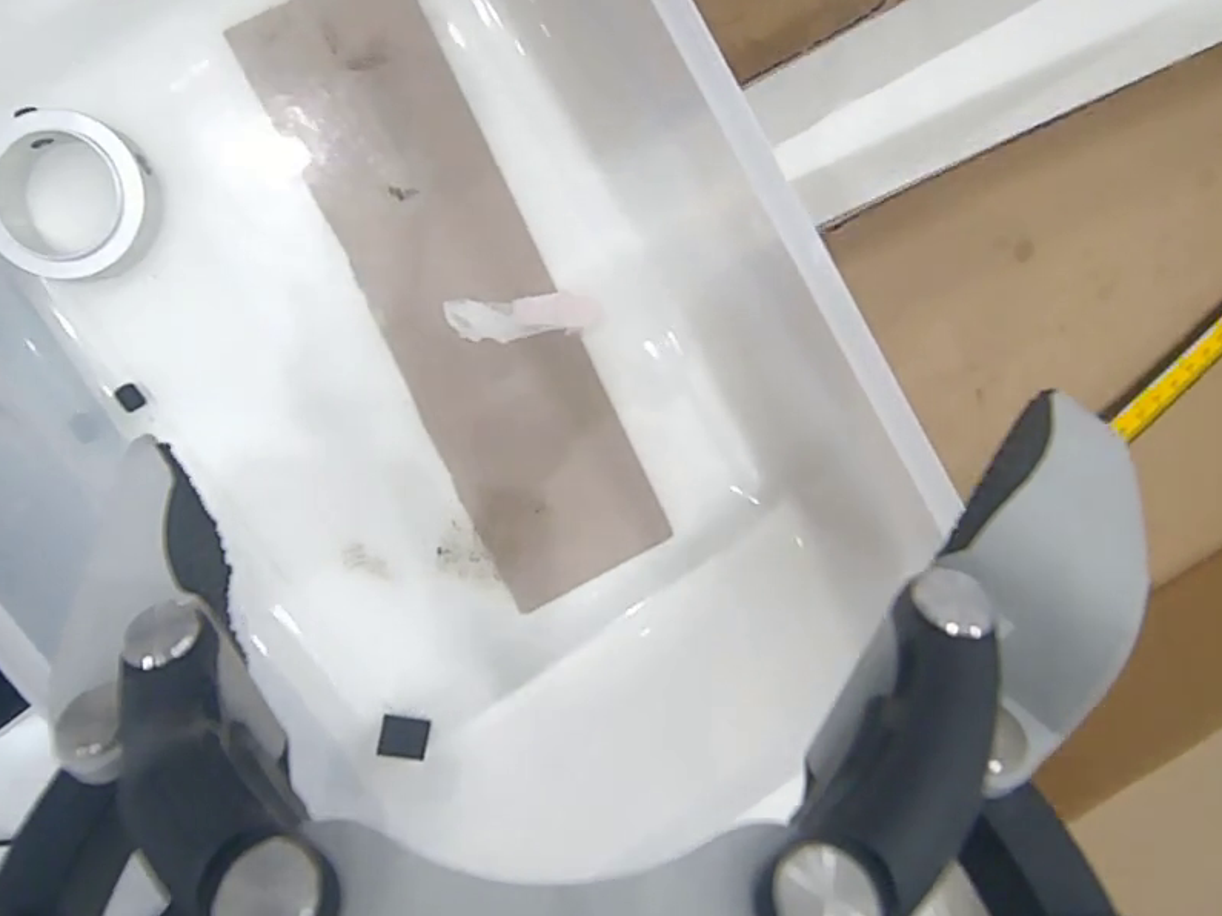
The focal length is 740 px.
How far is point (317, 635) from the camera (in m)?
0.253
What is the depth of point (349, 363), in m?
0.243
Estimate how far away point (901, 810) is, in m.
0.066
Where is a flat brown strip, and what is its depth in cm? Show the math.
Position in the image: (455, 305)
Edges: (378, 321), (532, 244)
Apparent span = √((532 − 378)² + (321 − 244)²) = 172 px
Real span ≈ 5.7 cm
Depth = focal length × real span / apparent span = 740 × 5.7 / 172 = 24.5 cm
